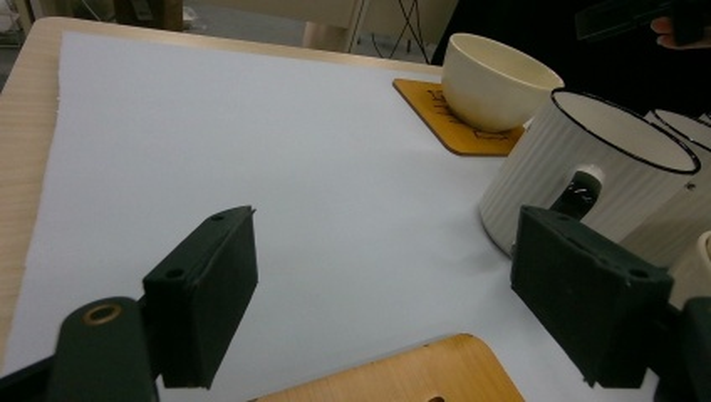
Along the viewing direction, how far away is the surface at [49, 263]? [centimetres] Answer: 15.9 cm
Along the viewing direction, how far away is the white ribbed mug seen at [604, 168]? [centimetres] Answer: 18.6 cm
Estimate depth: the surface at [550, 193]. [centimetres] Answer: 20.9 cm
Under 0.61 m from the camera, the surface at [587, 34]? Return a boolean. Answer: True
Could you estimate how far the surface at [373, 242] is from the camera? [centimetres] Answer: 22.3 cm
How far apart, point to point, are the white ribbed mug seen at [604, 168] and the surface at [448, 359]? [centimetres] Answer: 12.5 cm
